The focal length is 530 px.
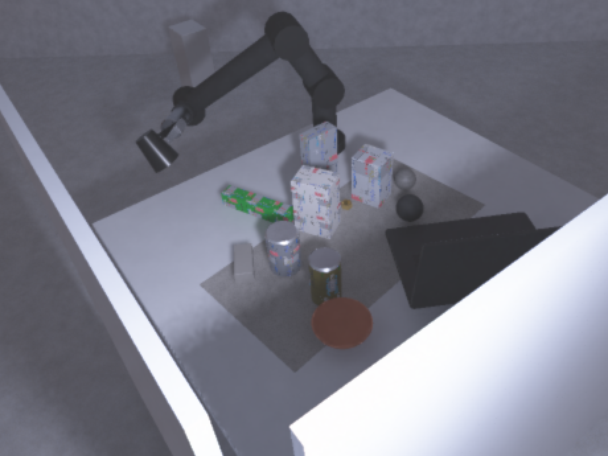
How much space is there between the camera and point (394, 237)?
1256 mm

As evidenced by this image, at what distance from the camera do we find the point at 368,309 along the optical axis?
3.549ft

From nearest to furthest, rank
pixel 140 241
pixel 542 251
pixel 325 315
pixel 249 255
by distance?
pixel 542 251, pixel 325 315, pixel 249 255, pixel 140 241

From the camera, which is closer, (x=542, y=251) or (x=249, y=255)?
(x=542, y=251)

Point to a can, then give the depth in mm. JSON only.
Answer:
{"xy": [324, 275], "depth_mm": 1059}

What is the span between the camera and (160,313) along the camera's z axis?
3.779ft

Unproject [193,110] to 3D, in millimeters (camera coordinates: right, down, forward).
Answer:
(-329, -351, 1579)

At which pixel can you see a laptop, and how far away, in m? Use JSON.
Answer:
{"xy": [459, 258], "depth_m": 0.987}

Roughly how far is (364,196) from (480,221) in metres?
0.29

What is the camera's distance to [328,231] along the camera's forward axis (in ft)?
4.15

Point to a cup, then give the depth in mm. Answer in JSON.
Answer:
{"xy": [156, 151], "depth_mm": 1354}

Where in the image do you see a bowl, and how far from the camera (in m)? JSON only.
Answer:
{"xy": [341, 323], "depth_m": 1.100}

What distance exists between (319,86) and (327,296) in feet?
1.86

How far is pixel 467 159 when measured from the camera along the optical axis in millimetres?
1475

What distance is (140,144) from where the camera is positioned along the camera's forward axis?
1.35 metres

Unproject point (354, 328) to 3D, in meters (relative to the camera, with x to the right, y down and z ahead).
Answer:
(0.103, 0.202, 1.089)

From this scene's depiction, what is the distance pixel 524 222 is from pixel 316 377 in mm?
627

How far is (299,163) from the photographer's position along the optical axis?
150.9 centimetres

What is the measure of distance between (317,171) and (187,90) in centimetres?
62.3

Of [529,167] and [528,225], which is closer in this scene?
[528,225]

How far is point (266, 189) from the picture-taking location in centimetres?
143.2
